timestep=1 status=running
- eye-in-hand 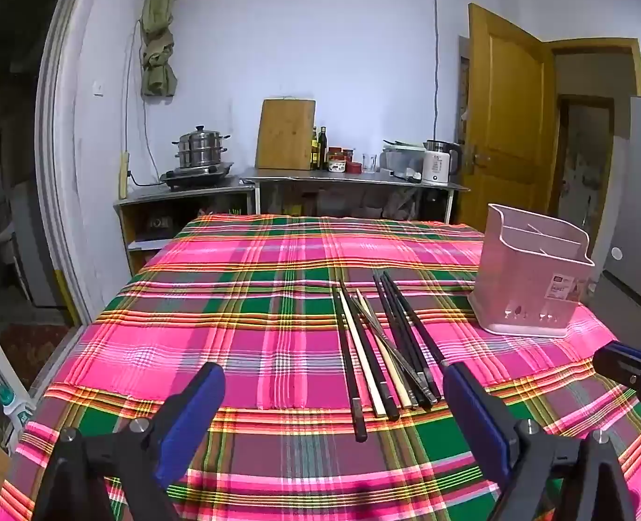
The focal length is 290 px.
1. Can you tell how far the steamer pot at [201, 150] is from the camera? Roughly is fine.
The steamer pot at [201, 150] sits about 4ft away.
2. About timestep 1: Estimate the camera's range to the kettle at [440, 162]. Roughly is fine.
It's 4ft away.
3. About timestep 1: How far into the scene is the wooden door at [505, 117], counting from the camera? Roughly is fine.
Depth: 4ft.
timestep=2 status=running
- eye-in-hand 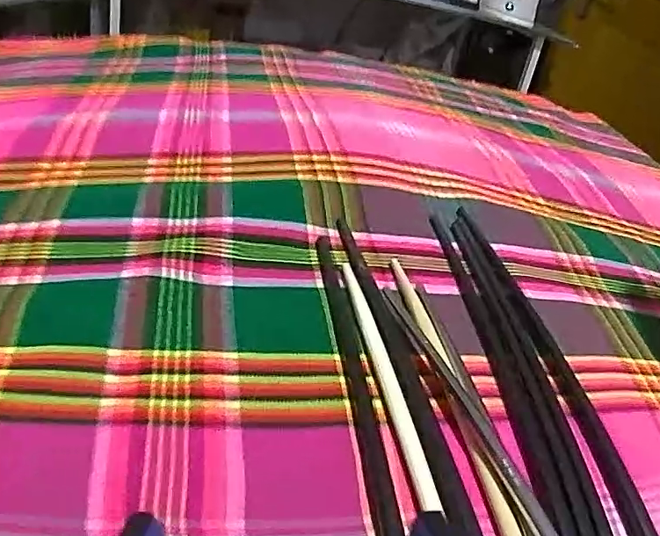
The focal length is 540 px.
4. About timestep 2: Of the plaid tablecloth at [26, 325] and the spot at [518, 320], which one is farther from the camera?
The spot at [518, 320] is more distant.
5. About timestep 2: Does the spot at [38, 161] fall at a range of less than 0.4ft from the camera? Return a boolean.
false
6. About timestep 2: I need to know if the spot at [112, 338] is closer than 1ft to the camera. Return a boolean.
true
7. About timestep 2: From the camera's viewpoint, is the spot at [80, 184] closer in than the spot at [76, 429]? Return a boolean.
false
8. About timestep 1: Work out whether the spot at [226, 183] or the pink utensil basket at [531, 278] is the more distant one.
The more distant is the spot at [226, 183].
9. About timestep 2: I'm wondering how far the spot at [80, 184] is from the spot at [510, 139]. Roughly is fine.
That's roughly 1ft.
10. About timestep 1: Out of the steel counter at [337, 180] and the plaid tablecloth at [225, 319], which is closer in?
The plaid tablecloth, I think.
